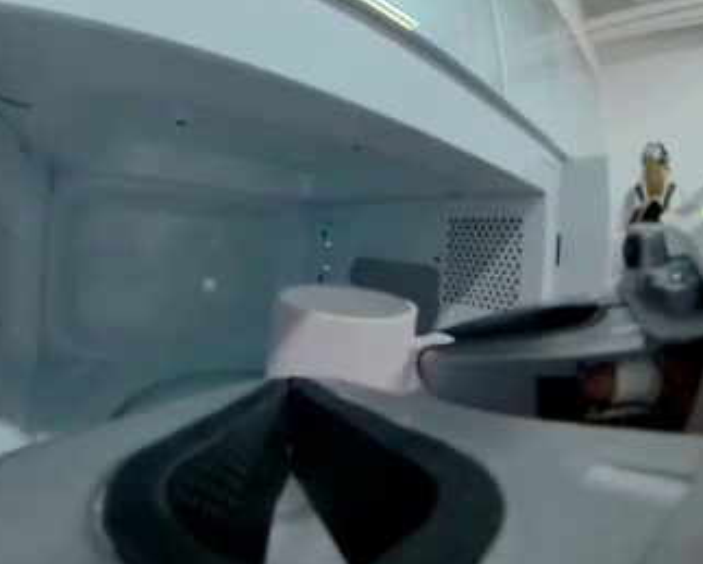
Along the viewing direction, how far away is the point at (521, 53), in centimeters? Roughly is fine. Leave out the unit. 112
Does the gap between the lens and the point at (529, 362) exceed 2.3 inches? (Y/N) Y
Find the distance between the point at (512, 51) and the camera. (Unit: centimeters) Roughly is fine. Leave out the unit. 105
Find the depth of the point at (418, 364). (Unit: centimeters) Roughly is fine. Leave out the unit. 17
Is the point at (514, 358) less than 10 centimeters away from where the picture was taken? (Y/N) N
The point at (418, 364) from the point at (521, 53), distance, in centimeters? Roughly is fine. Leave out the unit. 150
